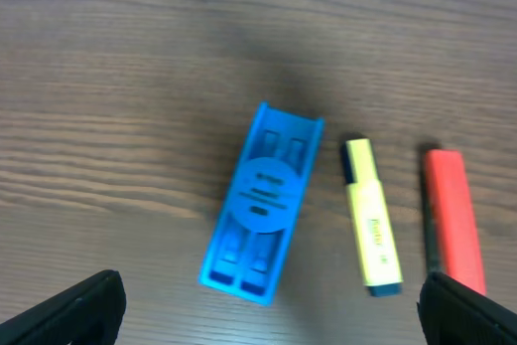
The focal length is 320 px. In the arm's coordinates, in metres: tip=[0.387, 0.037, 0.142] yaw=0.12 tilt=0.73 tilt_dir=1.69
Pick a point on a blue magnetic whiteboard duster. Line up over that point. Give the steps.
Blue magnetic whiteboard duster: at (245, 255)
Going straight down, the gripper lands at: (267, 276)
Error right in the image ≈ -0.015 m
Error up in the image ≈ 0.014 m
Image right, in the arm's axes = (cos(yaw), sin(yaw)) = (cos(0.12), sin(0.12)) = (0.993, 0.120)
Image up, in the arm's axes = (-sin(yaw), cos(yaw)) = (-0.120, 0.993)
Move = error right × image right + error up × image up = -0.015 × (0.993, 0.120) + 0.014 × (-0.120, 0.993) = (-0.017, 0.012) m
Target = tip + move = (0.387, 0.037) + (-0.017, 0.012) = (0.370, 0.049) m
Distance to move = √((-0.017)² + 0.012²) = 0.021 m
Lined up already (within 0.02 m)? 0.021 ≥ 0.02, so no
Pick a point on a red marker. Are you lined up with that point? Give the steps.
Red marker: at (444, 169)
Going straight down, the gripper lands at: (267, 276)
Error right in the image ≈ 0.125 m
Error up in the image ≈ 0.074 m
Image right, in the arm's axes = (cos(yaw), sin(yaw)) = (cos(0.12), sin(0.12)) = (0.993, 0.120)
Image up, in the arm's axes = (-sin(yaw), cos(yaw)) = (-0.120, 0.993)
Move = error right × image right + error up × image up = 0.125 × (0.993, 0.120) + 0.074 × (-0.120, 0.993) = (0.115, 0.088) m
Target = tip + move = (0.387, 0.037) + (0.115, 0.088) = (0.502, 0.125) m
Distance to move = √(0.115² + 0.088²) = 0.145 m
Lined up (within 0.02 m)? 0.145 ≥ 0.02, so no
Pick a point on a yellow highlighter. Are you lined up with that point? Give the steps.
Yellow highlighter: at (369, 213)
Going straight down, the gripper lands at: (267, 276)
Error right in the image ≈ 0.075 m
Error up in the image ≈ 0.044 m
Image right, in the arm's axes = (cos(yaw), sin(yaw)) = (cos(0.12), sin(0.12)) = (0.993, 0.120)
Image up, in the arm's axes = (-sin(yaw), cos(yaw)) = (-0.120, 0.993)
Move = error right × image right + error up × image up = 0.075 × (0.993, 0.120) + 0.044 × (-0.120, 0.993) = (0.069, 0.053) m
Target = tip + move = (0.387, 0.037) + (0.069, 0.053) = (0.456, 0.090) m
Distance to move = √(0.069² + 0.053²) = 0.087 m
Lined up (within 0.02 m)? 0.087 ≥ 0.02, so no
